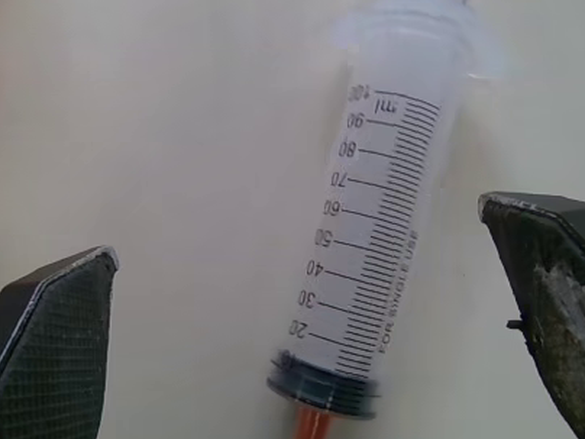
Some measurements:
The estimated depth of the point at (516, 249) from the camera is 0.09 m.
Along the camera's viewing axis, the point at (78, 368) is 0.08 m out.
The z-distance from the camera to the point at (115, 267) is 0.10 m.
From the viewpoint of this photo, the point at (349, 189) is 0.17 m away.
